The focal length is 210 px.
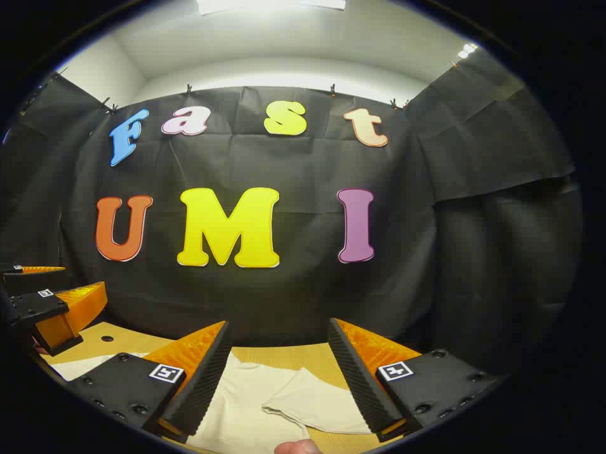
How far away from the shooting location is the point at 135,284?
53.6 cm

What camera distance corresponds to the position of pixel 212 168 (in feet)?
2.206

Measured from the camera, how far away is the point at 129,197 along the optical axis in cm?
56.9

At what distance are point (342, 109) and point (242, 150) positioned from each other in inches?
23.26

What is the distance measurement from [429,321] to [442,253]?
0.358 m

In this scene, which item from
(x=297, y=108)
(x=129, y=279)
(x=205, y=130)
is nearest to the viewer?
(x=129, y=279)

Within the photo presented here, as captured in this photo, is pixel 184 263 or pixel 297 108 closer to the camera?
pixel 184 263

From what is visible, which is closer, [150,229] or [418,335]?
[150,229]

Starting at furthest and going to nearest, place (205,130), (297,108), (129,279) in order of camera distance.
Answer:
1. (297,108)
2. (205,130)
3. (129,279)

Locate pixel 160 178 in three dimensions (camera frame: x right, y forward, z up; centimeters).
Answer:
(-53.4, 60.7, 21.8)

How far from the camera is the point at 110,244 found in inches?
20.78

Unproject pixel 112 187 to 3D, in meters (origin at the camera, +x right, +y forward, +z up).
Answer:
(-0.794, 0.551, 0.202)

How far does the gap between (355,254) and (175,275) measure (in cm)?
65.8

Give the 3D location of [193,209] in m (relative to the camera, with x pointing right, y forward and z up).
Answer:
(-0.379, 0.630, 0.071)

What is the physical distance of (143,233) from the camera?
1.874 feet

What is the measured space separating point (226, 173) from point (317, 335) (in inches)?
30.24

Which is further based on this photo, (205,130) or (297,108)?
(297,108)

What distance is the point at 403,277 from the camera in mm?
753

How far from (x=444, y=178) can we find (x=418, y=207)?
22.5 centimetres

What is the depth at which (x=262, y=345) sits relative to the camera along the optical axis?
24.38 inches

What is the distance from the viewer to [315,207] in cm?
73.5

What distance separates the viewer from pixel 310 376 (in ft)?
1.386

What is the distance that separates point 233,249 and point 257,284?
15.6cm
